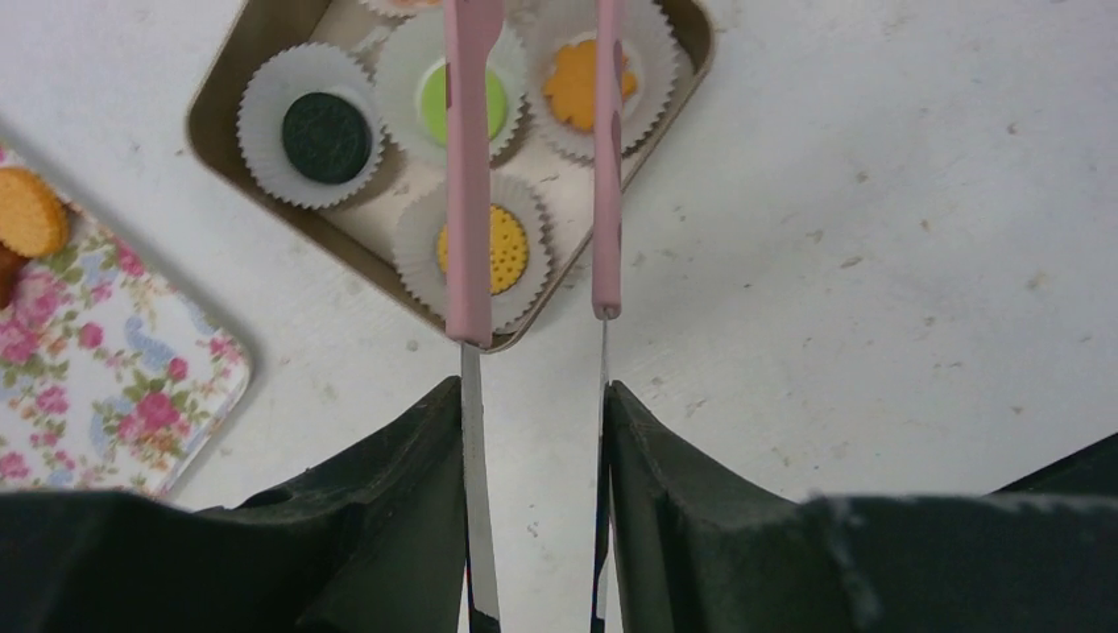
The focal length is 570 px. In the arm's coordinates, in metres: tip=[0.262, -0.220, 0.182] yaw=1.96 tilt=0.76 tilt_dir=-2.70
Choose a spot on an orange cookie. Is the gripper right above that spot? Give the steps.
Orange cookie: pixel (33, 214)
Where the gripper would land: (564, 314)
Offset right in the image ≈ -0.285 m
Offset up in the image ≈ 0.052 m
Image right, in the arm's axes = (cos(yaw), sin(yaw)) = (cos(1.96), sin(1.96)) = (-0.379, 0.925)
Image up, in the arm's axes = (-sin(yaw), cos(yaw)) = (-0.925, -0.379)
Move = offset right × image right + offset up × image up = -0.285 × (-0.379, 0.925) + 0.052 × (-0.925, -0.379) = (0.060, -0.283) m
Goal = tip + move = (0.262, -0.220) + (0.060, -0.283) = (0.322, -0.503) m
Length of the move = √(0.060² + (-0.283)²) = 0.289 m
Lined up (within 0.02 m)? 0.289 ≥ 0.02, so no
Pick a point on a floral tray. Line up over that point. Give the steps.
Floral tray: pixel (121, 365)
Where the gripper would land: (564, 314)
Offset right in the image ≈ -0.262 m
Offset up in the image ≈ -0.035 m
Image right, in the arm's axes = (cos(yaw), sin(yaw)) = (cos(1.96), sin(1.96)) = (-0.379, 0.925)
Image up, in the arm's axes = (-sin(yaw), cos(yaw)) = (-0.925, -0.379)
Move = offset right × image right + offset up × image up = -0.262 × (-0.379, 0.925) + (-0.035) × (-0.925, -0.379) = (0.132, -0.229) m
Goal = tip + move = (0.262, -0.220) + (0.132, -0.229) = (0.394, -0.449) m
Length of the move = √(0.132² + (-0.229)²) = 0.264 m
Lined up before the move (within 0.02 m)? 0.264 ≥ 0.02, so no
